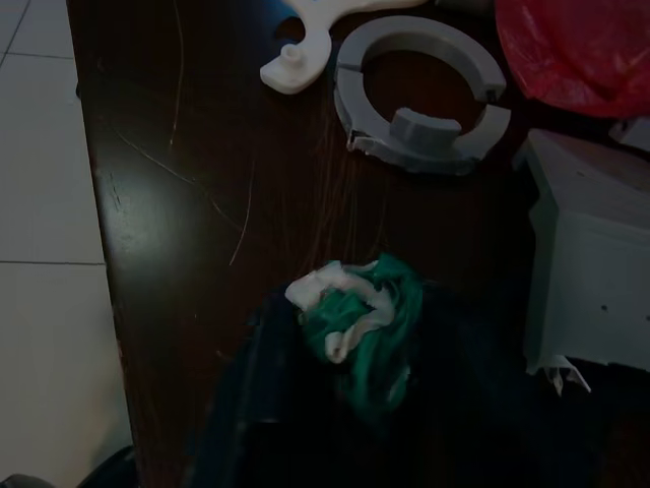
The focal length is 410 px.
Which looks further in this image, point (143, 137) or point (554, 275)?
point (143, 137)

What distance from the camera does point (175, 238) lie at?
124 mm

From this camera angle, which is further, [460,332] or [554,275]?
[554,275]

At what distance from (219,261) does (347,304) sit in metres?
0.05

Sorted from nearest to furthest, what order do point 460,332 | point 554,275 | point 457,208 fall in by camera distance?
point 460,332, point 554,275, point 457,208

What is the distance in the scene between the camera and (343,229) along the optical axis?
0.13m

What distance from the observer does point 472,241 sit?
123 millimetres

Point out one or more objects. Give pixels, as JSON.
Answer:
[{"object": "grey ring", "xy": [421, 97]}]

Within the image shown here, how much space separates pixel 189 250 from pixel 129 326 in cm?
2.7

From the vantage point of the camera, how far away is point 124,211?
12.7 centimetres

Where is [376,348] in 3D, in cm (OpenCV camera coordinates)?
(1.0, 2.1, 8.0)

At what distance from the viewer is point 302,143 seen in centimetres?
14.7

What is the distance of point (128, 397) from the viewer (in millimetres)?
101

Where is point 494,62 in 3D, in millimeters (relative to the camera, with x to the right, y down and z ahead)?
(68, -72, 166)

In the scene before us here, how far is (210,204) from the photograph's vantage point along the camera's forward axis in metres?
0.13

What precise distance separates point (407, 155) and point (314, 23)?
74 mm

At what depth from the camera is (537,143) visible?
139 mm

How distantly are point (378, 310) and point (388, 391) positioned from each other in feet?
0.05
